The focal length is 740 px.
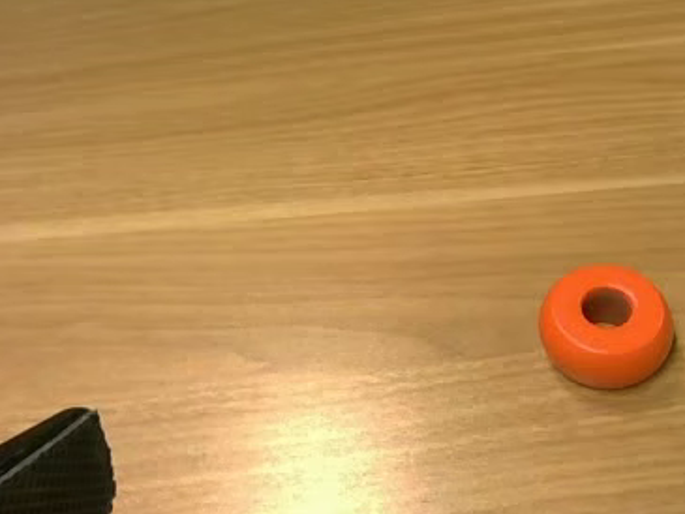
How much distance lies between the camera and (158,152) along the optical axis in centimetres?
36.9

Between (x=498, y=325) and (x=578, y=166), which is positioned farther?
(x=578, y=166)

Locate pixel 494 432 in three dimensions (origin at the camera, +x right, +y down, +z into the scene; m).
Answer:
(0.048, 0.055, 0.232)

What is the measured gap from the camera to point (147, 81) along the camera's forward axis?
41.6cm

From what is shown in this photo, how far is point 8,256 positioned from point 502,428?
22.4 centimetres

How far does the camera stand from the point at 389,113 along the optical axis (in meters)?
0.36

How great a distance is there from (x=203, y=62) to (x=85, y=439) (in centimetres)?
36.6

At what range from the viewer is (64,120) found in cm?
40.2

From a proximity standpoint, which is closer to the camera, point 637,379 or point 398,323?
point 637,379

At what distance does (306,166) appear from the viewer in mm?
341

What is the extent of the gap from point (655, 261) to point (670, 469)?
0.08 metres

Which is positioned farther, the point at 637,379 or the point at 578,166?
the point at 578,166

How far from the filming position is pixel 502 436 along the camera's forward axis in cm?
23.0

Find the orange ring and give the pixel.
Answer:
[603,361]

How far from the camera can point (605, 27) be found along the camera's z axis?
377 millimetres

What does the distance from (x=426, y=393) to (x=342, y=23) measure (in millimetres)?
257

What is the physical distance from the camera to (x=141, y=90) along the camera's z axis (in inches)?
16.17

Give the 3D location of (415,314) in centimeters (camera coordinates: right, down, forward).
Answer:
(2.7, 2.1, 27.0)
